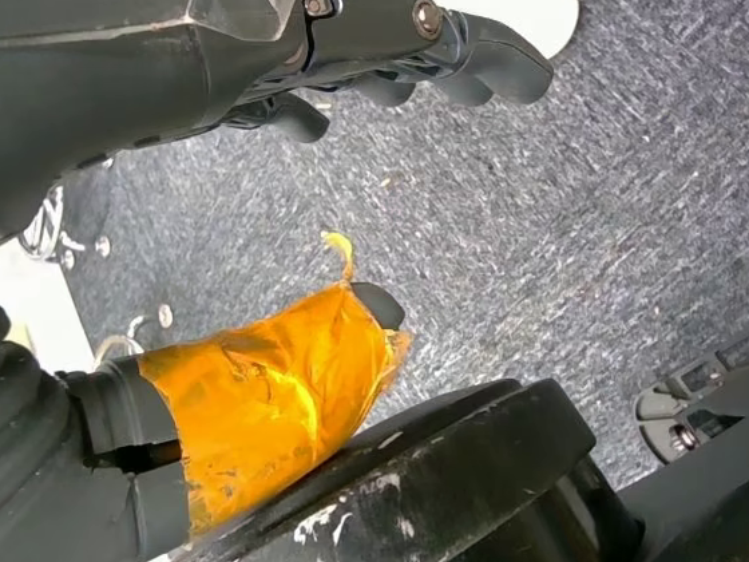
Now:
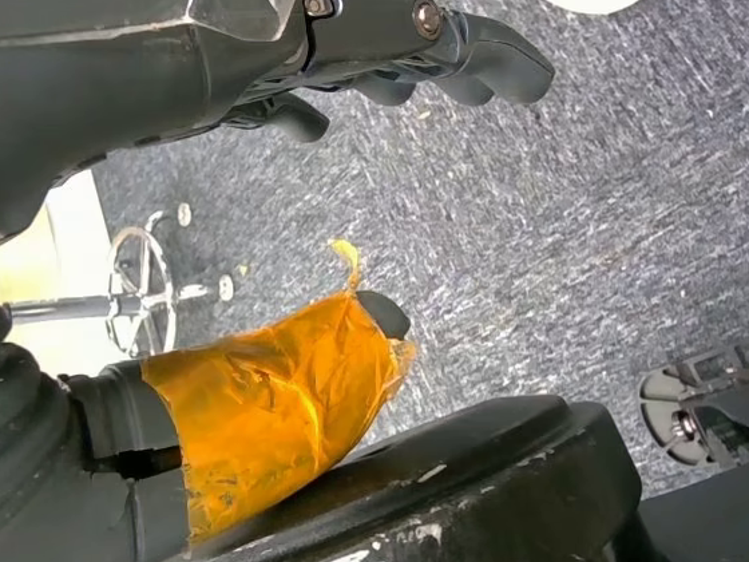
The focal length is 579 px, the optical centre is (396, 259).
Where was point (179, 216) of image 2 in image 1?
[161, 318]
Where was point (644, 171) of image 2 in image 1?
[597, 202]
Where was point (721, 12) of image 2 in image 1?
[637, 49]
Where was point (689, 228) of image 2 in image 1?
[650, 247]
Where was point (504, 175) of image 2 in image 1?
[469, 227]
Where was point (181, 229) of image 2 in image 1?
[163, 331]
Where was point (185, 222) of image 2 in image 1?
[167, 323]
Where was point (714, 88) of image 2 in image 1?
[645, 116]
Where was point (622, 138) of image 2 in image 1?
[572, 174]
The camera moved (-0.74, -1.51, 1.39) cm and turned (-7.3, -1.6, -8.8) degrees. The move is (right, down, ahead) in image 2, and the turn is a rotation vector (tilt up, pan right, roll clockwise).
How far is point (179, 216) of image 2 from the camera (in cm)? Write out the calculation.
Match in image 1: (161, 318)
Lens distortion: small
Corrected for the turn = (161, 318) rotated by (7.3, 1.6, 8.8) degrees = (179, 209)
Parallax in y = 209 - 216 = -7 px, too small to triangulate
Depth ~ 115.7 cm
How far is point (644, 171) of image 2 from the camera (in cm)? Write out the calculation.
Match in image 1: (597, 202)
Lens distortion: small
Corrected for the turn = (597, 202) rotated by (7.3, 1.6, 8.8) degrees = (631, 159)
Parallax in x = 631 - 644 = -13 px
Pixels from centre = 631 - 396 = 235 px
Depth = (focal length * move right - pixels from centre * move ahead) / parallax = (579 * (-0.74) - 235 * 1.39) / (-13) = (-428.46 - 326.65) / (-13) = -755.11 / (-13) = 58.1 cm
